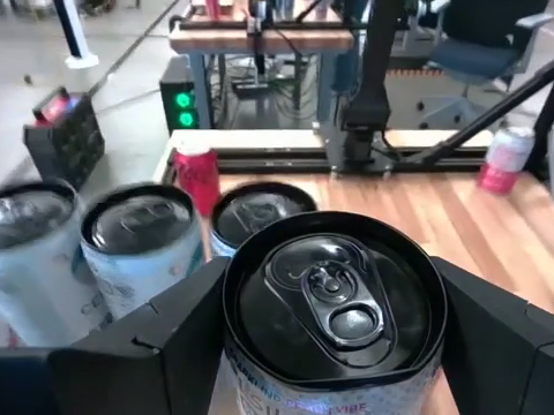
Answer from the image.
**Question:** How far left/right must the TCP travel to sit in line with the blue-label can at pixel column 142, row 228?
A: 8.2cm right B: 8.2cm left
**Answer:** B

**Question:** What is the forward (approach-axis) distance from the jaw tips to the black-topped can at pixel column 262, row 202?
A: 2.5cm B: 8.8cm C: 16.5cm D: 4.7cm
**Answer:** B

**Question:** Work out how far left or right the black-topped can at pixel column 262, row 202 is from the claw.
A: 2.7cm left B: 2.7cm right
**Answer:** A

**Question:** Along the approach direction, how far must the gripper still advance to reach the blue-label can at pixel column 142, row 228?
A: 6.7cm B: 3.7cm C: 12.2cm D: 2.0cm
**Answer:** A

**Question:** Where does the tall silver printed beverage can at pixel column 16, row 226 sit, left or right, with respect to the gripper?
A: left B: right
**Answer:** A

